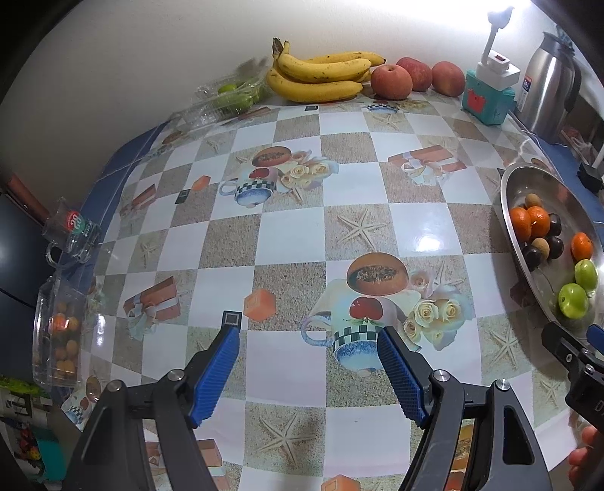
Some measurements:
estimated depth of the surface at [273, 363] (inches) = 6.9
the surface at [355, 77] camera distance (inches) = 11.7
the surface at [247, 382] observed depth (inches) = 6.8
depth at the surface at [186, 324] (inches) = 7.9
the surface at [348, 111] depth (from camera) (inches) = 11.6
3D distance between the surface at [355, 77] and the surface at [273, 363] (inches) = 17.1
